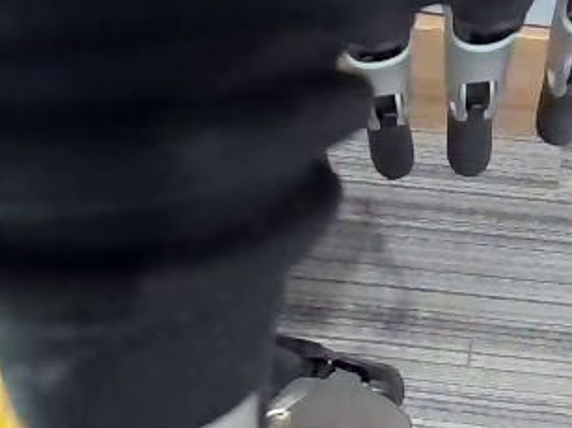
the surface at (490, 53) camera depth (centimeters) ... 14.3
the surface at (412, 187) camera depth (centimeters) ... 61.1
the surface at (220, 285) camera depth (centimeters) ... 6.8
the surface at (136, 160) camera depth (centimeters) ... 5.9
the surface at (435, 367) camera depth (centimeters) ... 56.6
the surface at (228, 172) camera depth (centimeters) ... 6.3
